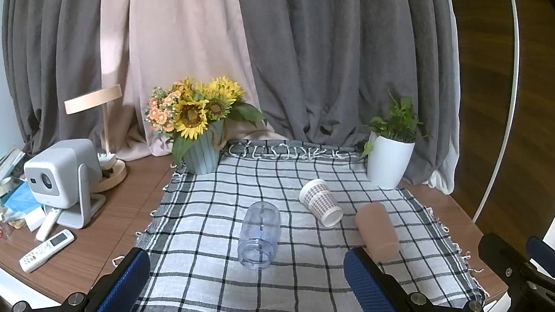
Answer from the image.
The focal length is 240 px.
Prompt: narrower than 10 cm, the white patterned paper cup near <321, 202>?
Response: yes

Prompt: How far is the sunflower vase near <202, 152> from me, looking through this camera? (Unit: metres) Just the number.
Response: 0.649

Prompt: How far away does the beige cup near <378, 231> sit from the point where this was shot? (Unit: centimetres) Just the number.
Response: 39.3

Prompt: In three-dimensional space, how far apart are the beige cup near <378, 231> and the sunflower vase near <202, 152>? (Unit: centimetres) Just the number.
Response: 48.8

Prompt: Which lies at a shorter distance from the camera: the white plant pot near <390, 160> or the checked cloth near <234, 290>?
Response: checked cloth

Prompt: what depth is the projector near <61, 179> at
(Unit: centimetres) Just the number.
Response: 38.6

